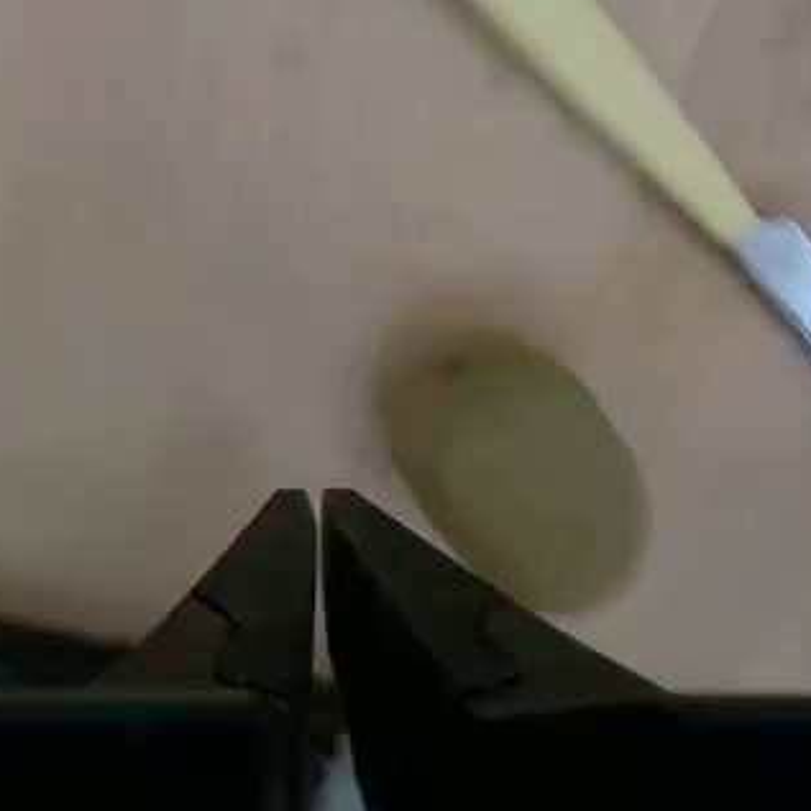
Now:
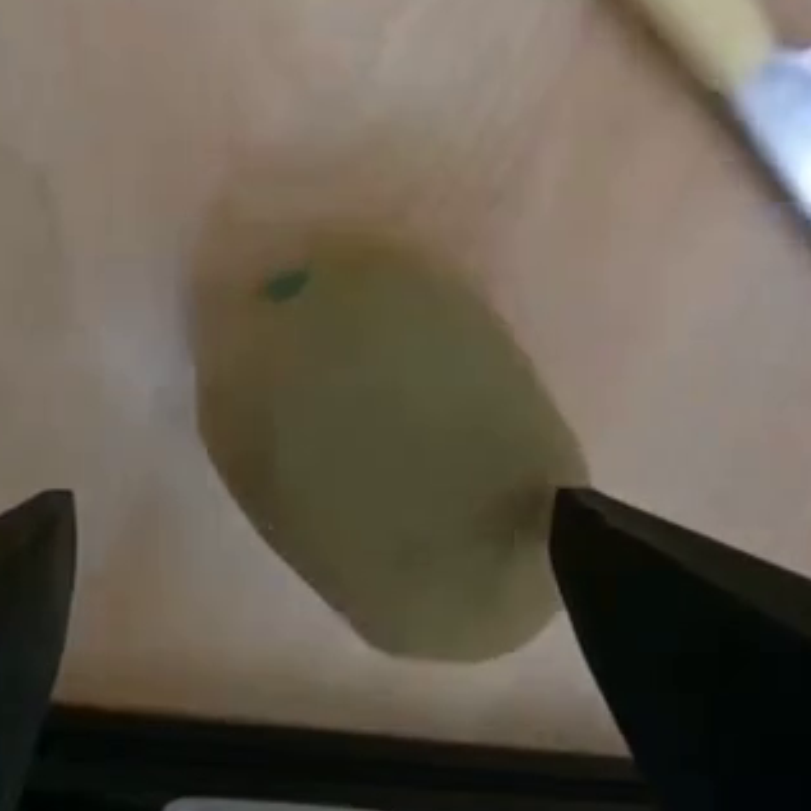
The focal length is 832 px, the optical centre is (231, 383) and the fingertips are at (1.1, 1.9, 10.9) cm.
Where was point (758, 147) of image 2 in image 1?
[763, 288]
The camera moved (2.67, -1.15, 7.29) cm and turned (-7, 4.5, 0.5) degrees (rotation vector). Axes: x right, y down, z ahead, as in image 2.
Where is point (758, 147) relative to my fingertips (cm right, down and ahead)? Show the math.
In image 1: (763, 288)
Lens distortion: small
With the camera's turn undone = (763, 288) rotated by (7, -4.5, -0.5) degrees = (684, 186)
Disparity in x = 684 − 758 = -74 px
Pixels from centre = 684 − 231 = 453 px
Depth = (focal length × move right − pixels from centre × move ahead) ÷ disparity = (832 × 2.67 − 453 × 7.29) ÷ (-74) = (2221.44 − 3302.37) ÷ (-74) = -1080.93 ÷ (-74) = 14.6 cm
Right of the camera ≈ 9.4 cm
Down from the camera ≈ -4.2 cm
Offset = (right, down, depth) − fingertips = (9.4, -4.2, 14.6) − (1.1, 1.9, 10.9) = (8.3, -6.1, 3.7) cm
Between the fingers? no
